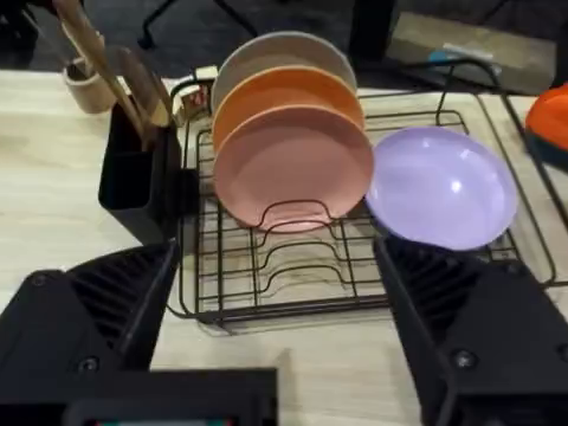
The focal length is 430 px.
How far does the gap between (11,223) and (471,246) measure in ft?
1.82

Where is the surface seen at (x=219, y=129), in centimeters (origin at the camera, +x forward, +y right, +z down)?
(47.8, -7.2, -9.3)

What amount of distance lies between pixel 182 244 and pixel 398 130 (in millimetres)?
301

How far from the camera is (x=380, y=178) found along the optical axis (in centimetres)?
53.7

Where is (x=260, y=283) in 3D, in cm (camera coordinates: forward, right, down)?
(50.1, -2.7, 8.2)

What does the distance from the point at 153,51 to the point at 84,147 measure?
5.227 ft

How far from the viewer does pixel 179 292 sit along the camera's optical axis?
0.49 metres

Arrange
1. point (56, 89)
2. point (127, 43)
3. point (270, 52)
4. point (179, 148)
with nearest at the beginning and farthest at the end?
point (270, 52), point (179, 148), point (56, 89), point (127, 43)

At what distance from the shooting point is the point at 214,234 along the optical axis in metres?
0.53

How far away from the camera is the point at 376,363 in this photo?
1.499 feet

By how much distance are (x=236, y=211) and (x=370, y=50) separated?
1496 millimetres

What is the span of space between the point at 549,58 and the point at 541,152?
1526 mm

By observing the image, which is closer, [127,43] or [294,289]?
[294,289]

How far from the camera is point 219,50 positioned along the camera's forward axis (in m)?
2.01

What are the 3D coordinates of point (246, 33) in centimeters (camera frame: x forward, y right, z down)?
(206.6, -18.0, -86.5)

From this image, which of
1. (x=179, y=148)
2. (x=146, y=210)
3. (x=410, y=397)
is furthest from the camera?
(x=179, y=148)

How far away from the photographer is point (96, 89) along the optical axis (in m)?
0.60

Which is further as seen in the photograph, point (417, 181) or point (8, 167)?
point (8, 167)

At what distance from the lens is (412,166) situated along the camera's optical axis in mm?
550

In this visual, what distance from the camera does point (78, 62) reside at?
1.990ft

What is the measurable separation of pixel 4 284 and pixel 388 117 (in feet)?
1.78

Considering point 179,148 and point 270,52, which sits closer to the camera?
point 270,52

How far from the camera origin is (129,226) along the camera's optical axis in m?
0.44
